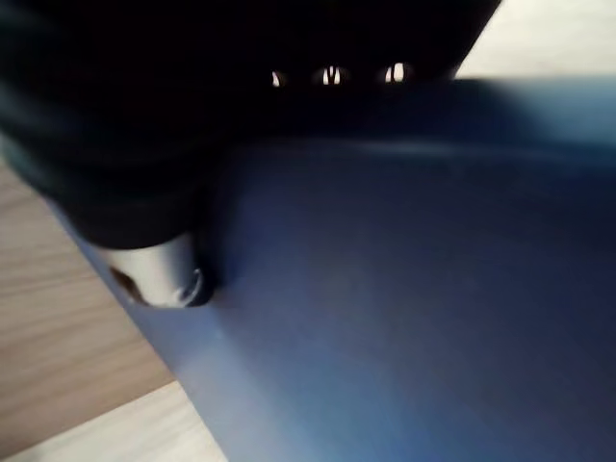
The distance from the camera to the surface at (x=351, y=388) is 8 centimeters.
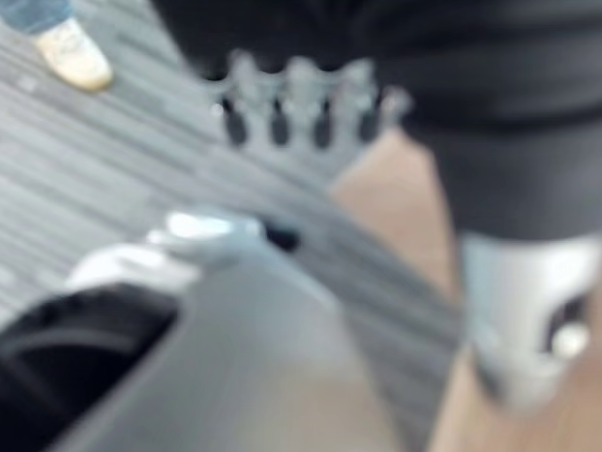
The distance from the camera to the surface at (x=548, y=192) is 10 centimeters.
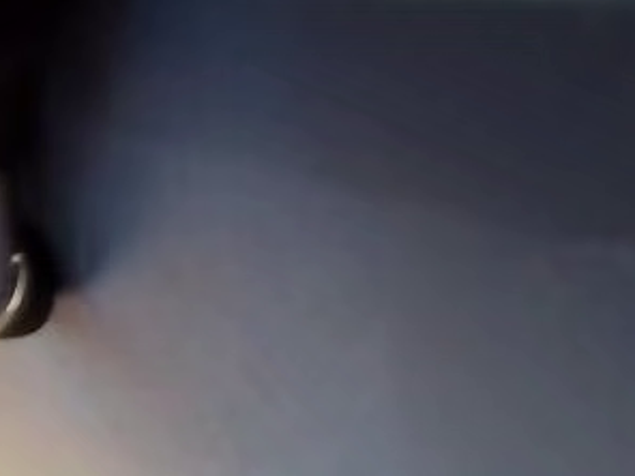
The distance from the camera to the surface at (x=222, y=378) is 8 centimeters.
